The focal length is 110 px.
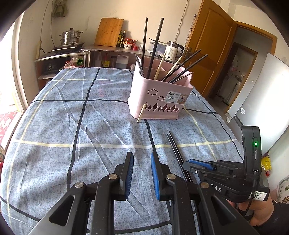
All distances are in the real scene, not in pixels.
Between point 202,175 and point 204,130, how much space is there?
212 millimetres

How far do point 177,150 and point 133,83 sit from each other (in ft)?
0.680

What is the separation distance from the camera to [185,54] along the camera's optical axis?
1.167 m

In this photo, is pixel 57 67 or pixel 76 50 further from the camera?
pixel 57 67

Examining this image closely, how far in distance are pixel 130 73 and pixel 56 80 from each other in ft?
1.167

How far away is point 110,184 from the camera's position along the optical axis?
68 mm

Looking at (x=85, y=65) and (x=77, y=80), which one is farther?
(x=85, y=65)

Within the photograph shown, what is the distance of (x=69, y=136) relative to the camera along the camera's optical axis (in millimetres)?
194

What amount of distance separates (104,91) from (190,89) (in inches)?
10.32

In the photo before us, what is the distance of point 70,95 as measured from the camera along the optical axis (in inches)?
11.15

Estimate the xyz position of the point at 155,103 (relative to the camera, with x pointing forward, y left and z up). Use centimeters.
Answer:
(27.5, -3.1, 5.7)

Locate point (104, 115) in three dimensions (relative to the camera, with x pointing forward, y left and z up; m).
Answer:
(0.262, 0.095, 0.028)

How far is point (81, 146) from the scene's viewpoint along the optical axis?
0.190 metres

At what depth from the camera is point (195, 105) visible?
43.2 centimetres

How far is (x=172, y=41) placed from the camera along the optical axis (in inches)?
50.78

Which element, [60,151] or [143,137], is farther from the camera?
[143,137]

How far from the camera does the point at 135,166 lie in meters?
0.194
